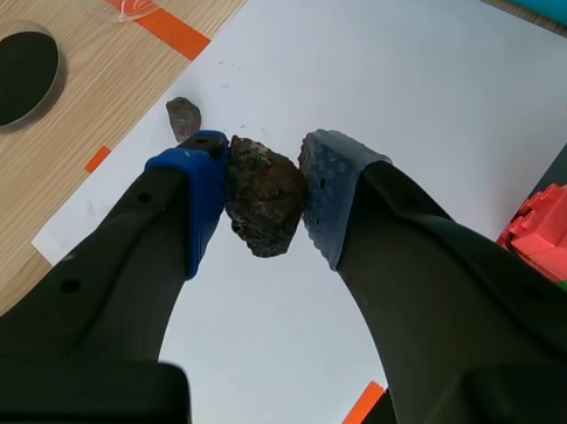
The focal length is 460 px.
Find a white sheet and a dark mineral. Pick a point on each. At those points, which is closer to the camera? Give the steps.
White sheet: pixel (364, 49), depth ≈ 29.1 cm
Dark mineral: pixel (264, 204), depth ≈ 13.9 cm
Depths: 13.9 < 29.1
Answer: dark mineral
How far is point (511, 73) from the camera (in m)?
0.266
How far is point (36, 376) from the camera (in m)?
0.050
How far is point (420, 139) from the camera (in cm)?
26.4
